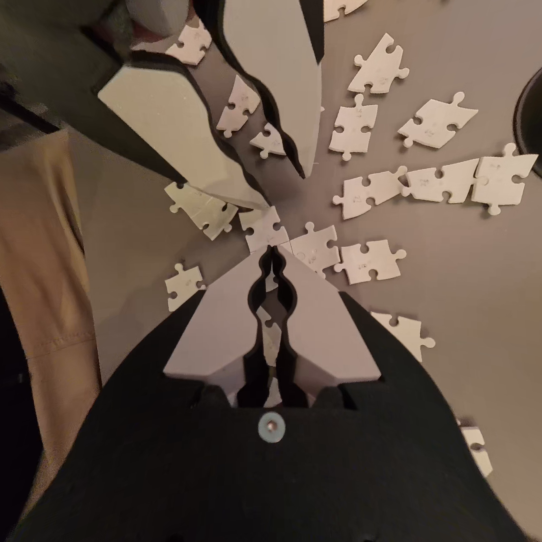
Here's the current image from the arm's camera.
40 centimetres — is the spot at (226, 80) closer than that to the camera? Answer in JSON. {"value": true}
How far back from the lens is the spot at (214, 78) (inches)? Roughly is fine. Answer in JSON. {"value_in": 7}
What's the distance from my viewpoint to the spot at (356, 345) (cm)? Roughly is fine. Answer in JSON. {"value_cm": 7}
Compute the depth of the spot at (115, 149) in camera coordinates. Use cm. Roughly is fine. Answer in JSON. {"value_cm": 8}
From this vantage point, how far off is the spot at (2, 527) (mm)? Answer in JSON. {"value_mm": 173}
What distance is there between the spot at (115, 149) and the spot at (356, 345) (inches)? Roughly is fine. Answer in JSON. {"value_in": 4}
